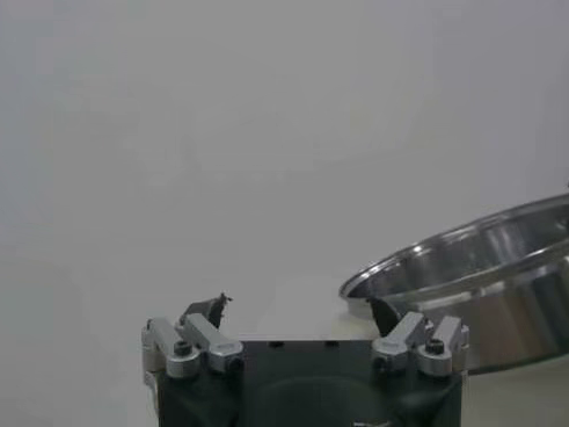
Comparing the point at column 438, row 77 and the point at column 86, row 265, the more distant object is the point at column 438, row 77.
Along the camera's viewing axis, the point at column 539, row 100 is 879 millimeters out.
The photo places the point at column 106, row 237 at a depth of 649 millimeters.
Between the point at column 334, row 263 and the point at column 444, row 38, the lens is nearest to the point at column 334, row 263.
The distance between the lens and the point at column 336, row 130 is 766 millimeters.
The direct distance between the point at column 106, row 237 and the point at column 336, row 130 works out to 474 millimeters.
